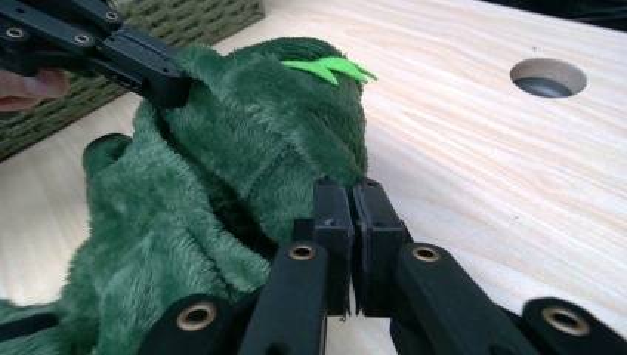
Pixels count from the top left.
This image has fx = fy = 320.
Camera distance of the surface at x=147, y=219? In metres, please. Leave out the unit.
0.140

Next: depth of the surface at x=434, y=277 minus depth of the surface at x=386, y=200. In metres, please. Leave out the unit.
-0.025

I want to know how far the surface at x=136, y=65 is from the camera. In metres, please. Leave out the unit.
0.154

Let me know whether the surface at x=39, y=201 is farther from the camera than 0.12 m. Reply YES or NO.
YES

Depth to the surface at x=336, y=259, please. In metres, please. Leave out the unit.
0.074

